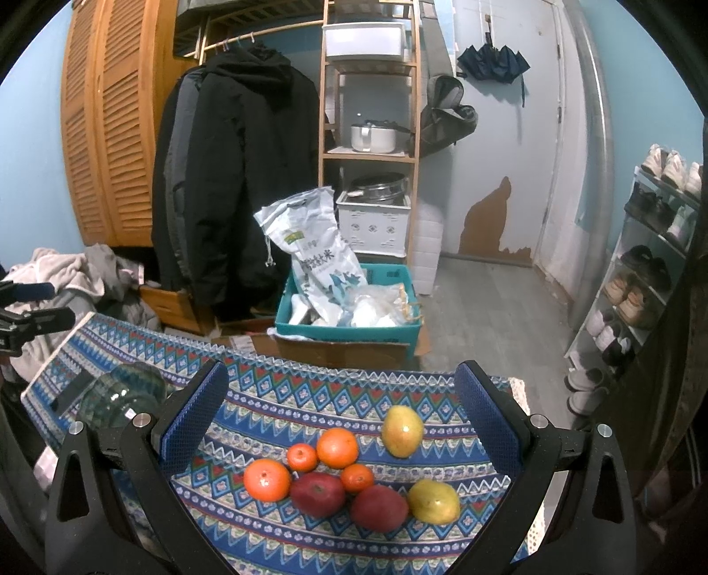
Of the wooden shelf rack at <370, 133> and the point at <541, 274>, which is a longer way from the camera? the point at <541, 274>
I want to know how far the point at <241, 80> is from the camera. Measure in cm. around 55.5 cm
How far are the point at <241, 80> and the wooden shelf rack at <370, 133> from each other? Measure in cm. around 41.3 cm
Guess how far the point at <536, 237> is from the lens. Measure in cm. around 147.3 cm
